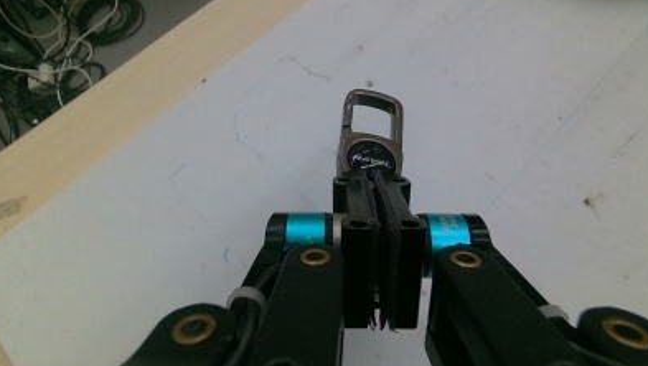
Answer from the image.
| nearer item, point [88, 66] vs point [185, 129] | Point [185, 129]. |
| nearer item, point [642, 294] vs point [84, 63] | Point [642, 294]. |
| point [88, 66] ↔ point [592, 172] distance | 134.3 cm. |
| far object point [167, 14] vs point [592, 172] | Point [167, 14]. |
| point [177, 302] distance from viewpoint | 21.0 cm. |
